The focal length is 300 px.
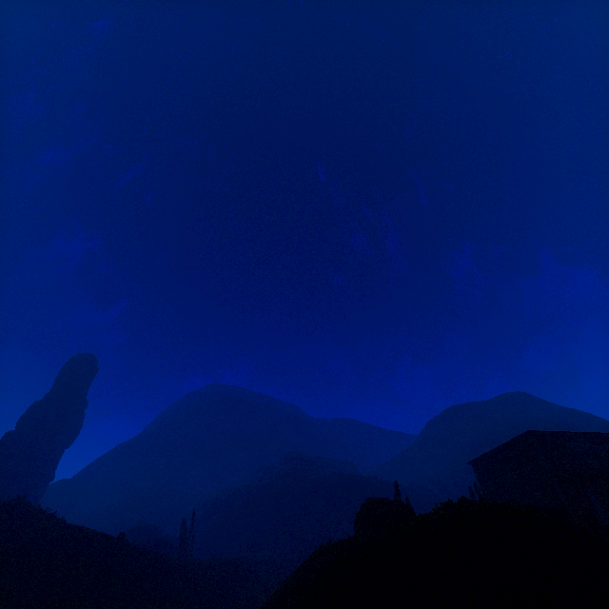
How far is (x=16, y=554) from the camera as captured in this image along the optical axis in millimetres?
21188

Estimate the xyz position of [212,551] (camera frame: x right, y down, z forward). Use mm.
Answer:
(-13193, 35479, 43750)

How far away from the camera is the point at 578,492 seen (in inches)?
826

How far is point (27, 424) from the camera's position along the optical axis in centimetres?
5159

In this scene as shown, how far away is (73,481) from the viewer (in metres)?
64.8

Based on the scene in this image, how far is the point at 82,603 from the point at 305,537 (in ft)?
92.6

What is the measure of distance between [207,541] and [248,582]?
769 inches

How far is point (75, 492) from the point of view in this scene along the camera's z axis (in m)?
62.2

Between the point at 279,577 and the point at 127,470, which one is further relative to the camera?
the point at 127,470

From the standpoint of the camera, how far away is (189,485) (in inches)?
2891

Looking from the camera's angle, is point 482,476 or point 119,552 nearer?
point 119,552

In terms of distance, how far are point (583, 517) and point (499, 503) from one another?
7943 mm

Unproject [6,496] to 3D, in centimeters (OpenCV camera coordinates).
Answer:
(-4396, 2826, 4488)

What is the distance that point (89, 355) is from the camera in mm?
63469

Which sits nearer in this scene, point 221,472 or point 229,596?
point 229,596

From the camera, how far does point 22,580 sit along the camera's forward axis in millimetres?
19391

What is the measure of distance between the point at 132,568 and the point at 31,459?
3854cm

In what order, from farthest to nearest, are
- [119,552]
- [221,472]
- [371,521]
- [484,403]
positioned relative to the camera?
[221,472], [484,403], [119,552], [371,521]

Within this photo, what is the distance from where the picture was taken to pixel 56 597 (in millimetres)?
19375

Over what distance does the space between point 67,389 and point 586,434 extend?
248 feet

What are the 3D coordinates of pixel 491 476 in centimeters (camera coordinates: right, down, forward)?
(1654, 1519, 2694)

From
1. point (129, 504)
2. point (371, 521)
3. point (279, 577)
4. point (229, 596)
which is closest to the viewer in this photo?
point (371, 521)

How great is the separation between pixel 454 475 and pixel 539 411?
2413cm
